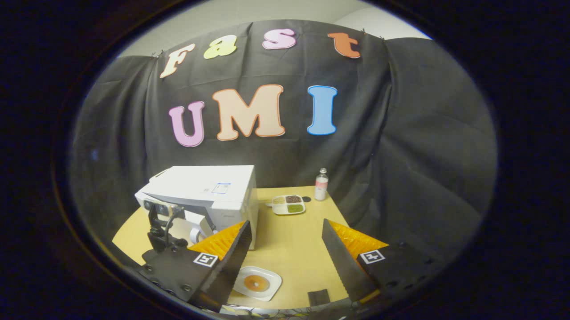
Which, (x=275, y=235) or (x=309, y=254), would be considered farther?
(x=275, y=235)

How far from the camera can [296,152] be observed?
0.723 metres

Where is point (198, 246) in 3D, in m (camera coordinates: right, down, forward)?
(-0.069, 0.075, 0.077)

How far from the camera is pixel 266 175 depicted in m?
0.769

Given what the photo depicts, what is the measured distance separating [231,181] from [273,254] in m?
0.312

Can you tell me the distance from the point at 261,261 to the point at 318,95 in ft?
2.659

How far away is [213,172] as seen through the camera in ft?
1.586

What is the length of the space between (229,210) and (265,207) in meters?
0.359

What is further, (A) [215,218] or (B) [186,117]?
(B) [186,117]

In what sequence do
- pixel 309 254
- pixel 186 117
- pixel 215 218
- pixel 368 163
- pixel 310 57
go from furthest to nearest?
1. pixel 368 163
2. pixel 186 117
3. pixel 310 57
4. pixel 309 254
5. pixel 215 218

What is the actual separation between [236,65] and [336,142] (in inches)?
28.02

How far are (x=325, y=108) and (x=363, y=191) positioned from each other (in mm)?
609

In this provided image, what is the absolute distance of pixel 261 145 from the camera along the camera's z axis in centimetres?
70.2

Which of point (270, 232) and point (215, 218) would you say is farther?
point (270, 232)

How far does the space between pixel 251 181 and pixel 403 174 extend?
0.707 meters

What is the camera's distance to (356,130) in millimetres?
662

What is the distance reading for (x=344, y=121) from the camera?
25.82 inches

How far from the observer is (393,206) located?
578 mm

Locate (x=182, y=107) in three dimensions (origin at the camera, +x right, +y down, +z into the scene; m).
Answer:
(-0.589, -0.358, 0.586)

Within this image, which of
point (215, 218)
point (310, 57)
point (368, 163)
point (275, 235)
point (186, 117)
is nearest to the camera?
point (215, 218)

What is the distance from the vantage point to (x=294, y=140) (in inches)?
27.47

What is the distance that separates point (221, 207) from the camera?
302mm

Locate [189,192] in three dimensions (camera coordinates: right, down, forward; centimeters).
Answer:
(-28.9, 10.1, 34.7)
